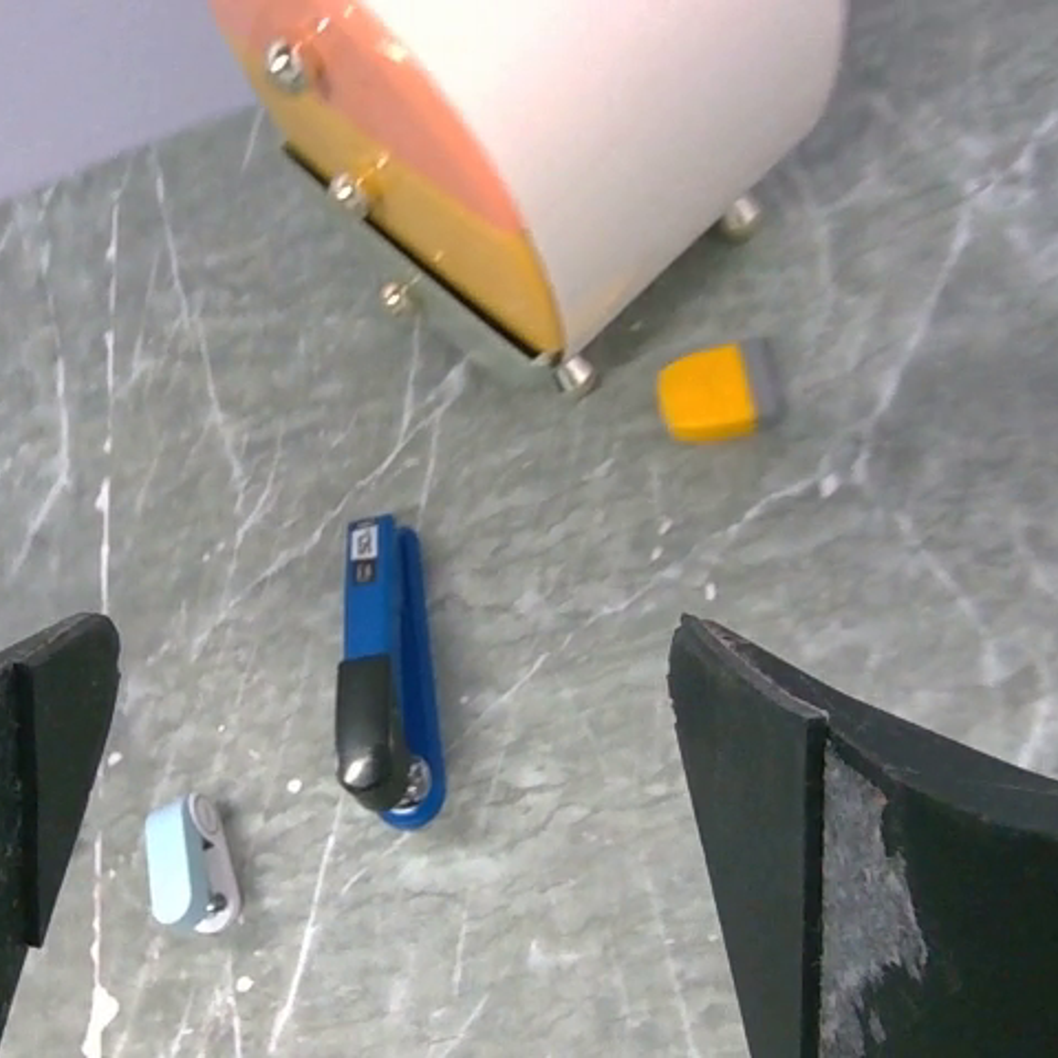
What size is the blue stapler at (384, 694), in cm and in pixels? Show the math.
Actual size ≈ 14.7 cm
Edge pixels: (371, 519), (395, 825)
Size in pixels = sqrt((395 - 371)^2 + (825 - 519)^2) = 307 px
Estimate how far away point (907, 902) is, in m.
0.077
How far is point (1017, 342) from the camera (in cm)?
44.8
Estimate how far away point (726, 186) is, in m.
0.406
